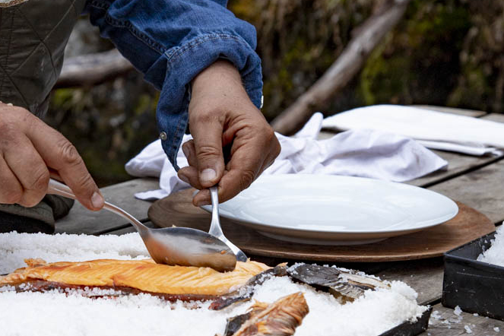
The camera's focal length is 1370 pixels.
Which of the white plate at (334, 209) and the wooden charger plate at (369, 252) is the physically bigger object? the wooden charger plate
